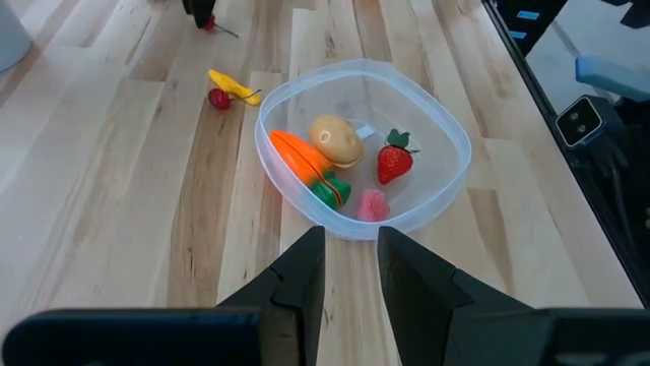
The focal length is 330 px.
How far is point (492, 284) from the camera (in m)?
0.277
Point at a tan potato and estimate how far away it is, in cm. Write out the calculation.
Pixel: (335, 138)
Opposite edges: (316, 120), (359, 161)
Size in the image = √((359 − 316)² + (161 − 120)²) = 59 px
Actual size ≈ 5.4 cm
Distance = focal length × actual size ÷ size in the image = 330 × 5.4 ÷ 59 = 30.2 cm
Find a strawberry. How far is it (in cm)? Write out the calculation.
Pixel: (393, 158)
Opposite edges: (387, 183), (404, 132)
Size in the image = √((404 − 387)² + (183 − 132)²) = 54 px
Actual size ≈ 5.0 cm
Distance = focal length × actual size ÷ size in the image = 330 × 5.0 ÷ 54 = 30.6 cm
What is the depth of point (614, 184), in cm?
33.1
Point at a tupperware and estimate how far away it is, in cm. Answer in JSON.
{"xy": [360, 90], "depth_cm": 36.7}
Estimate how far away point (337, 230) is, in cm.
27.3
